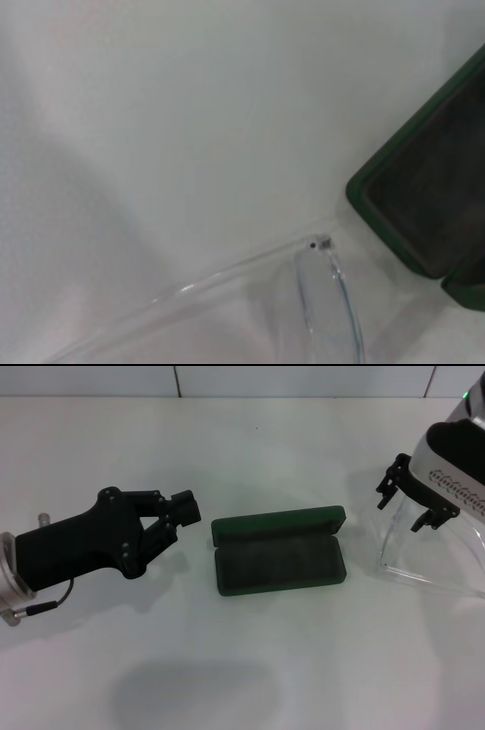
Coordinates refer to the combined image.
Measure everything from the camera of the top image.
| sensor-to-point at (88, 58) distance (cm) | 20.9 |
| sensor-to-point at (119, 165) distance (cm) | 21.2 |
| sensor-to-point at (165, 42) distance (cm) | 21.6 |
